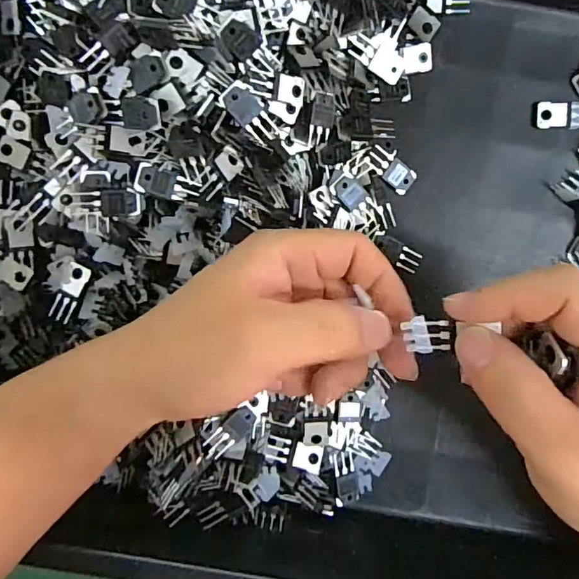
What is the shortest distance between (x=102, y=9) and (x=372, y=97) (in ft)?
0.508

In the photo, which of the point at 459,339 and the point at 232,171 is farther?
the point at 232,171

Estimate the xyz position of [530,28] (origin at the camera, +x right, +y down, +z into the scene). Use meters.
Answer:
(0.149, -0.161, 0.292)

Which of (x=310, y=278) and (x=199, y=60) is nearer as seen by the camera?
(x=310, y=278)

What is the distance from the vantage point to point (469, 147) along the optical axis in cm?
30.3

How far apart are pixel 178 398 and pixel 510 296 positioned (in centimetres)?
12.8

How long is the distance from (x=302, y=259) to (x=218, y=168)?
0.265ft

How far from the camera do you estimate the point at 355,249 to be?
0.716ft

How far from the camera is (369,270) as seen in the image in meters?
0.220

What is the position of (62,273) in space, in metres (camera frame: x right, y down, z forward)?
(-0.131, -0.010, 0.297)

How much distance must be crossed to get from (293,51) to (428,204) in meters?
0.123

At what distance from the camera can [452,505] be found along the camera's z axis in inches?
13.14

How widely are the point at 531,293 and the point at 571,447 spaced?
0.178 feet

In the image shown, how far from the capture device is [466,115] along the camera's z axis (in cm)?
30.0

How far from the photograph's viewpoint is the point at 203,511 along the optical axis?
0.305m

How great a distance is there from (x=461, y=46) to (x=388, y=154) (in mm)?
81

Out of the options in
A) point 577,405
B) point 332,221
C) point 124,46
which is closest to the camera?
point 577,405

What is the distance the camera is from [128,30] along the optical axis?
0.249 meters

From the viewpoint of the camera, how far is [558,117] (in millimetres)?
292

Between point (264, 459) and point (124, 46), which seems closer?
point (124, 46)

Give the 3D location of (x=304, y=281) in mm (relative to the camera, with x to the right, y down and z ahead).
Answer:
(7, -4, 216)

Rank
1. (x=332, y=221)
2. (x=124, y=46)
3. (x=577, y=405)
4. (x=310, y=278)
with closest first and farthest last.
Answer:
(x=577, y=405), (x=310, y=278), (x=124, y=46), (x=332, y=221)

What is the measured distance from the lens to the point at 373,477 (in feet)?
1.091
